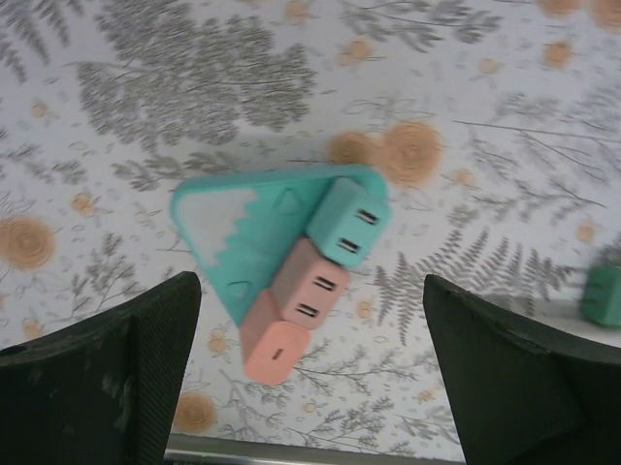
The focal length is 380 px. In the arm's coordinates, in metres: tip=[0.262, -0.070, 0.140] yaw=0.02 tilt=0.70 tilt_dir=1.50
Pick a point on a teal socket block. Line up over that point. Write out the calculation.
Teal socket block: at (239, 237)
Going straight down, the gripper lands at: (301, 245)
Error right in the picture ≈ -0.037 m
Error up in the picture ≈ 0.002 m
Picture right, in the arm's axes = (cos(yaw), sin(yaw)) = (cos(0.02), sin(0.02)) = (1.000, 0.020)
Picture up, in the arm's axes = (-sin(yaw), cos(yaw)) = (-0.020, 1.000)
Move = error right · picture right + error up · picture up = -0.037 · (1.000, 0.020) + 0.002 · (-0.020, 1.000) = (-0.037, 0.001) m
New position = tip + move = (0.262, -0.070) + (-0.037, 0.001) = (0.225, -0.069) m
Distance to move = √((-0.037)² + 0.001²) = 0.037 m
Lined up already (within 0.02 m)? 0.037 ≥ 0.02, so no
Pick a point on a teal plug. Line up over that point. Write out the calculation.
Teal plug: at (347, 221)
Going straight down, the gripper lands at: (301, 245)
Error right in the picture ≈ 0.023 m
Error up in the picture ≈ 0.017 m
Picture right, in the arm's axes = (cos(yaw), sin(yaw)) = (cos(0.02), sin(0.02)) = (1.000, 0.020)
Picture up, in the arm's axes = (-sin(yaw), cos(yaw)) = (-0.020, 1.000)
Move = error right · picture right + error up · picture up = 0.023 · (1.000, 0.020) + 0.017 · (-0.020, 1.000) = (0.023, 0.017) m
New position = tip + move = (0.262, -0.070) + (0.023, 0.017) = (0.285, -0.053) m
Distance to move = √(0.023² + 0.017²) = 0.029 m
Lined up already (within 0.02 m)? 0.029 ≥ 0.02, so no
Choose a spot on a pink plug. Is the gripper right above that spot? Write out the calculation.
Pink plug: at (309, 287)
Going straight down, the gripper lands at: (301, 245)
Error right in the picture ≈ 0.004 m
Error up in the picture ≈ -0.019 m
Picture right, in the arm's axes = (cos(yaw), sin(yaw)) = (cos(0.02), sin(0.02)) = (1.000, 0.020)
Picture up, in the arm's axes = (-sin(yaw), cos(yaw)) = (-0.020, 1.000)
Move = error right · picture right + error up · picture up = 0.004 · (1.000, 0.020) + (-0.019) · (-0.020, 1.000) = (0.004, -0.019) m
New position = tip + move = (0.262, -0.070) + (0.004, -0.019) = (0.266, -0.089) m
Distance to move = √(0.004² + (-0.019)²) = 0.019 m
Lined up (within 0.02 m)? 0.019 < 0.02, so yes
